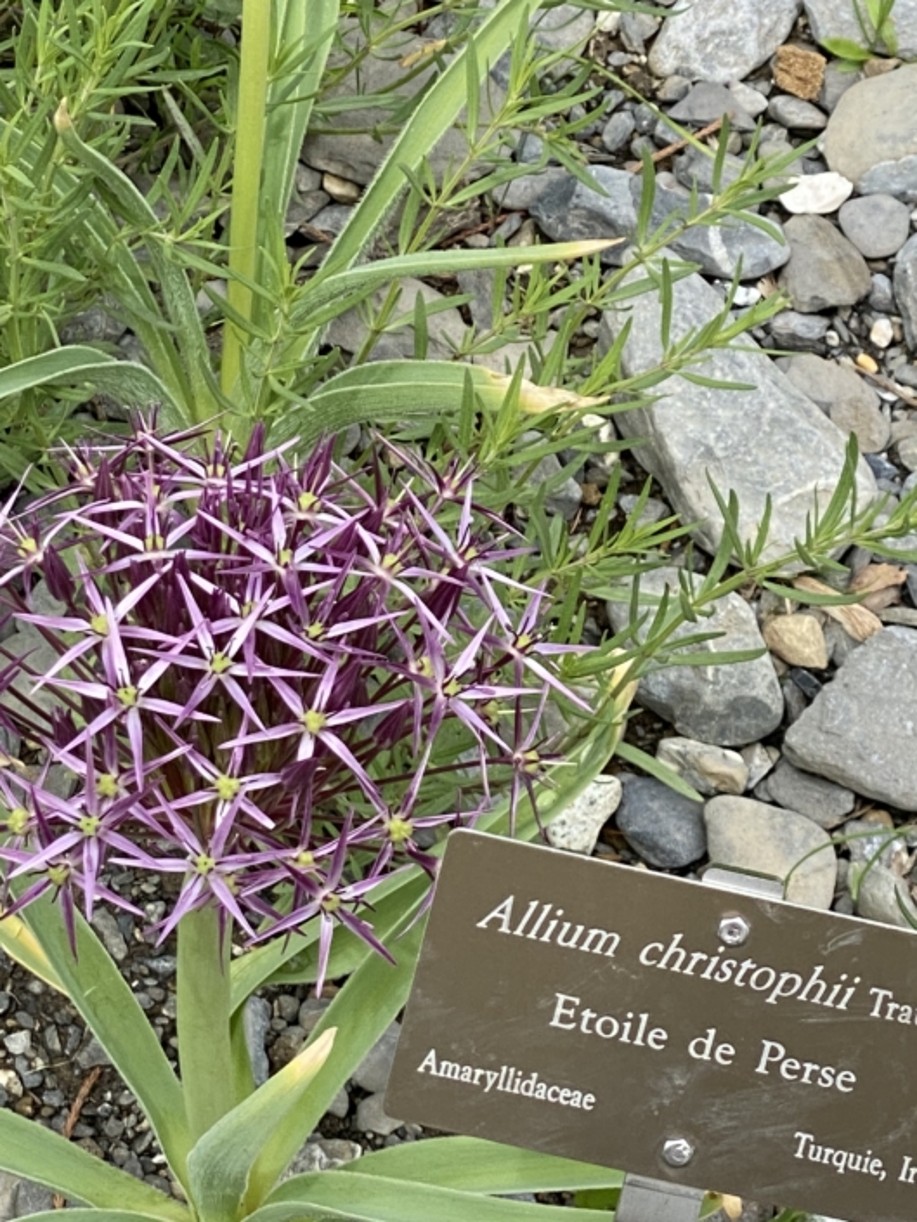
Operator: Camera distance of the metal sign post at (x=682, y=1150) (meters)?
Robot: 0.681 m.
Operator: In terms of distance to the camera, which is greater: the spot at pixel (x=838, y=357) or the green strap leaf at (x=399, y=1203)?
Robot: The spot at pixel (x=838, y=357).
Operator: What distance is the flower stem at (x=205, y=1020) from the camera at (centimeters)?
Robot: 72.2 cm.
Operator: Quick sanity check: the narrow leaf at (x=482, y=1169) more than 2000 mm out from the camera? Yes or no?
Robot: No.
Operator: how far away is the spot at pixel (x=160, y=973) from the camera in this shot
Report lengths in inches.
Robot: 35.6 in.
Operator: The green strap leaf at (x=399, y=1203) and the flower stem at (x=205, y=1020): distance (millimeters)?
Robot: 81 mm.
